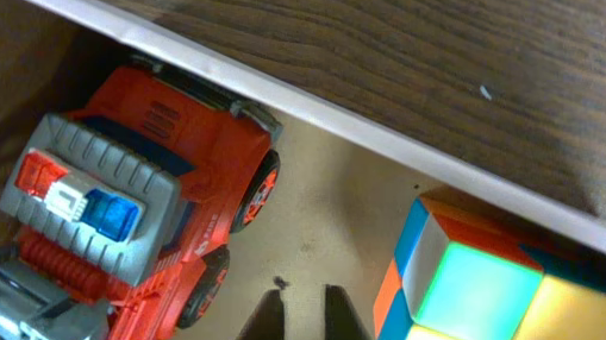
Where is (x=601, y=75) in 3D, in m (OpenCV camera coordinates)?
(0.103, -0.033, 0.135)

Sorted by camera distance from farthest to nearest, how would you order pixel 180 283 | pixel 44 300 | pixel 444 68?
1. pixel 444 68
2. pixel 180 283
3. pixel 44 300

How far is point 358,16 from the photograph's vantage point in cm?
14.2

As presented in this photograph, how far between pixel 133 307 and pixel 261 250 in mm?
59

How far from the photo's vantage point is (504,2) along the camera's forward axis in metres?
0.135

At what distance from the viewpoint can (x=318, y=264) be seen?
0.156 m

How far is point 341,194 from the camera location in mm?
150

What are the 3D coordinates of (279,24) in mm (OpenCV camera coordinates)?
(-9, -55, 145)

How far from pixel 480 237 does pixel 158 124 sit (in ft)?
0.314

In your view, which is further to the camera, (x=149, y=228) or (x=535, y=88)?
(x=535, y=88)

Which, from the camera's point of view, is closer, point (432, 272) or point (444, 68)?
point (432, 272)

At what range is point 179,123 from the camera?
108 mm

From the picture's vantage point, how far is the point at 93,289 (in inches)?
3.65

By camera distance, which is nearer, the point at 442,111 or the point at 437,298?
the point at 437,298

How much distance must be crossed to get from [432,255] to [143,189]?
0.076 meters

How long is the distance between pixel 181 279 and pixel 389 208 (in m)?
0.079

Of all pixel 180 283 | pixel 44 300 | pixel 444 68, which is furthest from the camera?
pixel 444 68

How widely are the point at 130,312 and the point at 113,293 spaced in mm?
15

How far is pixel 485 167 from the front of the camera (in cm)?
14.4

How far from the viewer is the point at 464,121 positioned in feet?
0.467

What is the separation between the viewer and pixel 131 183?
0.088 meters

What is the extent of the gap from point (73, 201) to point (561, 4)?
0.527ft

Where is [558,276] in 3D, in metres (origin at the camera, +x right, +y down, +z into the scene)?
(0.064, 0.027, 0.097)
